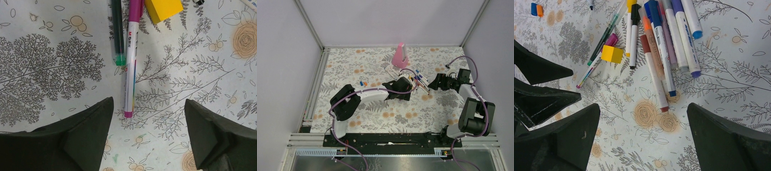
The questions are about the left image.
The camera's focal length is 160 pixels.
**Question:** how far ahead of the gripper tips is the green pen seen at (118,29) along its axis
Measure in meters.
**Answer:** 0.059 meters

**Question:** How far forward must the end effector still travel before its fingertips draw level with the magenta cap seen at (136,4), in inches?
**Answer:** 2.9 inches

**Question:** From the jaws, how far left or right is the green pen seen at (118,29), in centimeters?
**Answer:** 2.9 centimeters to the left

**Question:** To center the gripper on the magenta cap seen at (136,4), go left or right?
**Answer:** Left

